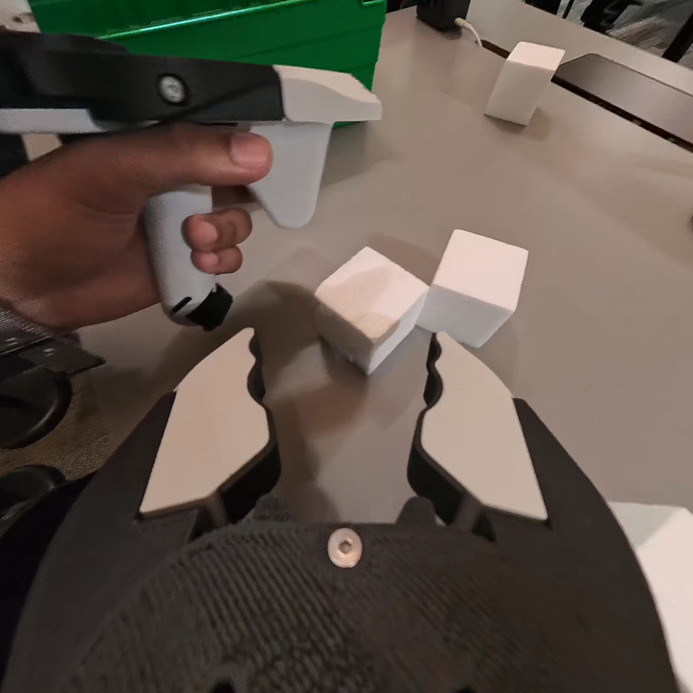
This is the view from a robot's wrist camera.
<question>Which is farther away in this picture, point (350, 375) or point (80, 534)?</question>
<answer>Of point (350, 375) and point (80, 534), the one sitting further away is point (350, 375).</answer>
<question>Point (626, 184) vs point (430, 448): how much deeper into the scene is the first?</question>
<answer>The distance from the camera to point (626, 184) exceeds that to point (430, 448) by 8.2 in.</answer>
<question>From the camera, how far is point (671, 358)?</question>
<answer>The image puts point (671, 358) at a depth of 7.9 in.</answer>
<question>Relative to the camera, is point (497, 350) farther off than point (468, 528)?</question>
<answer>Yes</answer>
